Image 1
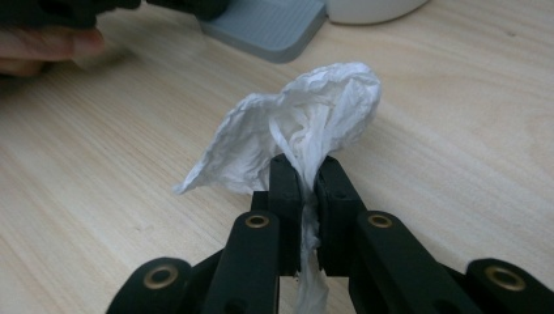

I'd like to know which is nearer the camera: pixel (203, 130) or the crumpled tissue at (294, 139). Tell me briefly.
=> The crumpled tissue at (294, 139) is closest.
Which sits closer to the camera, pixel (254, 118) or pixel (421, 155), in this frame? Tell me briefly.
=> Pixel (254, 118), it seems.
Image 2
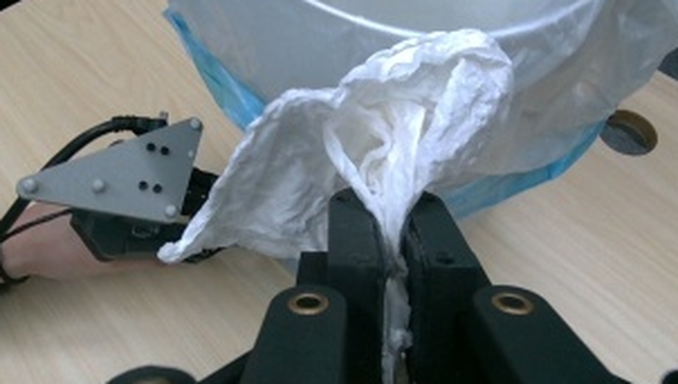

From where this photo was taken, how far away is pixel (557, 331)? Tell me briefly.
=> Somewhere near 6.4 cm.
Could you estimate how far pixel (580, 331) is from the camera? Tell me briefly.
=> Somewhere near 33.8 cm.
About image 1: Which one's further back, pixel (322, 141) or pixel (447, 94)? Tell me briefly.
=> Pixel (447, 94) is the more distant one.
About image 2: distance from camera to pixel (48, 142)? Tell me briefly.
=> About 43.3 cm.
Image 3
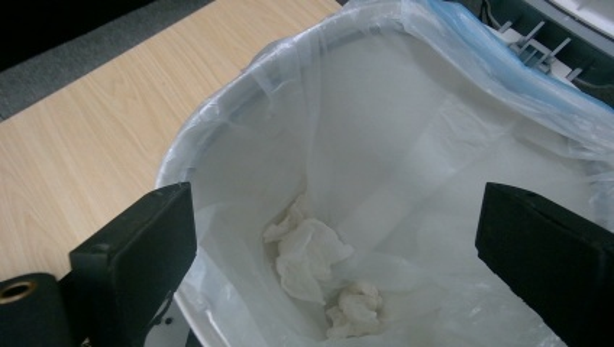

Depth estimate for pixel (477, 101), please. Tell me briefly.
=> Estimated at 18.8 cm.
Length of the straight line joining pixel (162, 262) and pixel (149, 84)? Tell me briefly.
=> 45.6 cm or so.
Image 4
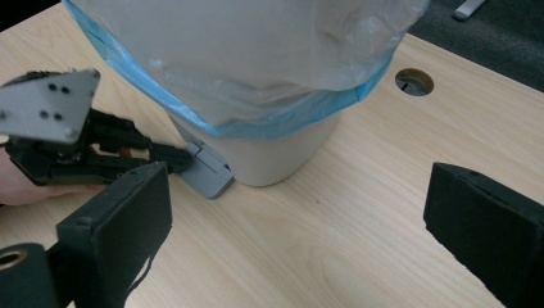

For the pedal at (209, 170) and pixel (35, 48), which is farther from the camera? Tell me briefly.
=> Pixel (35, 48) is more distant.
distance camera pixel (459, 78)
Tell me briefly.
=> I'd estimate 36.9 cm.
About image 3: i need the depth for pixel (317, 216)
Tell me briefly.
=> Estimated at 32.9 cm.
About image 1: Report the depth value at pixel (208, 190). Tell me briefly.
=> Around 12.8 cm.
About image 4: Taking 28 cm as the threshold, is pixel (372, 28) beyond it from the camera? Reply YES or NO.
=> NO
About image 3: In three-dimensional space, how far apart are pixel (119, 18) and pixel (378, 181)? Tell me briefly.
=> Estimated: 149.2 cm.
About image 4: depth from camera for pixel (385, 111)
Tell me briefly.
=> 34.5 cm.
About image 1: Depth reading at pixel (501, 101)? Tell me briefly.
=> Depth: 12.5 cm.
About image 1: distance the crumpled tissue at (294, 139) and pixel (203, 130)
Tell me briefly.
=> Best guess: 7.0 cm.
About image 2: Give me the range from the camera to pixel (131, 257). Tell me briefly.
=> 29.3 cm or so.
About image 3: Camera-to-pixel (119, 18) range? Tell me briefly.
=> Its depth is about 131.8 cm.
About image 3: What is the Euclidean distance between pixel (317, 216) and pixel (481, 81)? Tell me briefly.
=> About 20.4 cm.
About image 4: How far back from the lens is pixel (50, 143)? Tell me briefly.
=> Roughly 20.9 cm from the viewpoint.
